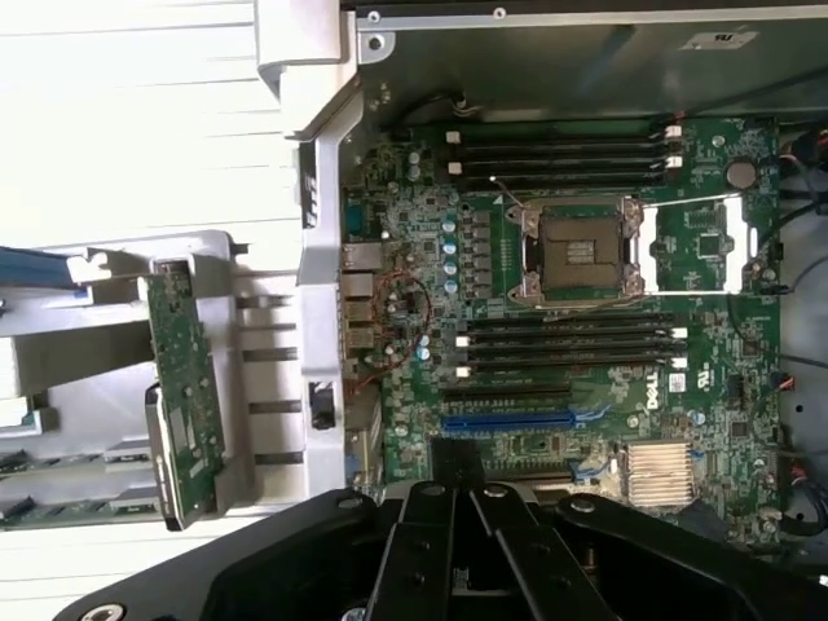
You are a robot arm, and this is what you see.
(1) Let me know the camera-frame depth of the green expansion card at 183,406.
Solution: 31.8 centimetres.
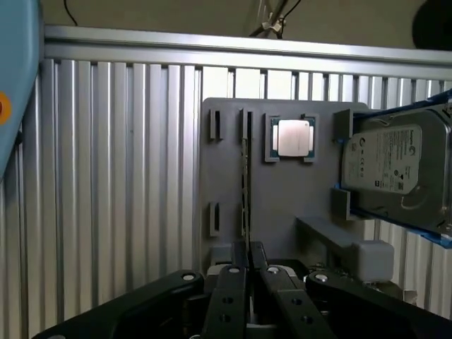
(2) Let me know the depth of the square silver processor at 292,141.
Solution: 32.1 centimetres.
